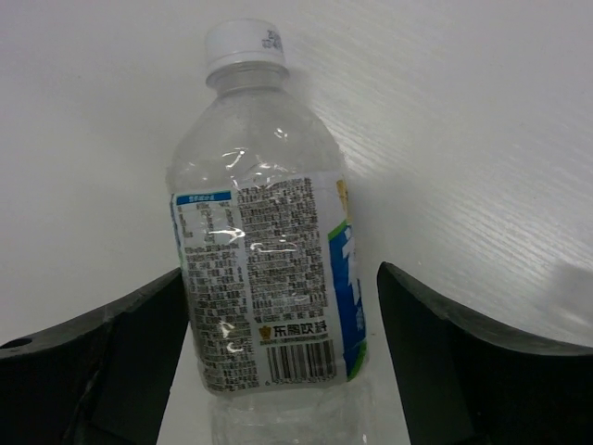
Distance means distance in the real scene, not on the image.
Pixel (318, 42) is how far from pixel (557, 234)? I'd say 137 mm.
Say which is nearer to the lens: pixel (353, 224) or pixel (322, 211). Pixel (322, 211), it seems.
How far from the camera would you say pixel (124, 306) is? I'd say 94 mm.
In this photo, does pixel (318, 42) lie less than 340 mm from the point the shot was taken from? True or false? true
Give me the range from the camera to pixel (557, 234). I'd estimate 159 mm.
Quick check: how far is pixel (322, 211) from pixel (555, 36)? Roughly 132 mm.
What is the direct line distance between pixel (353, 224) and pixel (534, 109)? Straight line: 93 mm.
